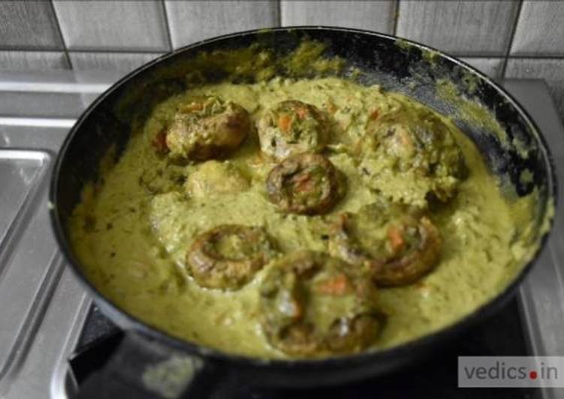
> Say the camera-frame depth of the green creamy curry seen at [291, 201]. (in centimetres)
51.6 centimetres
